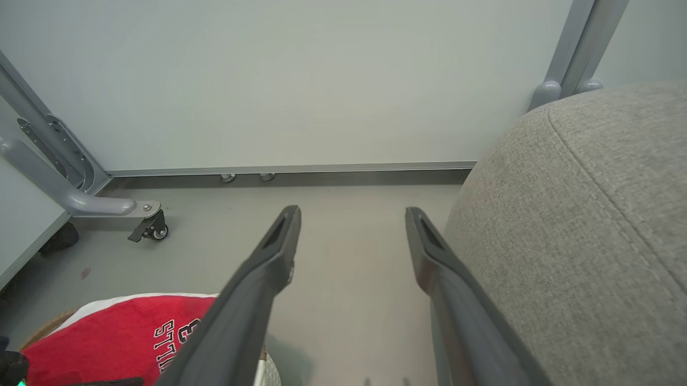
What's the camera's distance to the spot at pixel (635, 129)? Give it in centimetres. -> 13.4 cm.
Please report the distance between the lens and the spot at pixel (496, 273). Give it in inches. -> 6.4 in.
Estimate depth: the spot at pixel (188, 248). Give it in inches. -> 21.0 in.
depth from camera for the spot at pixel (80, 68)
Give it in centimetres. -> 44.9 cm.
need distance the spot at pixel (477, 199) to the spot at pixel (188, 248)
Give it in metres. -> 0.546 m.
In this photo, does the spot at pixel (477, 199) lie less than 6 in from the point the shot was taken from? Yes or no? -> No.
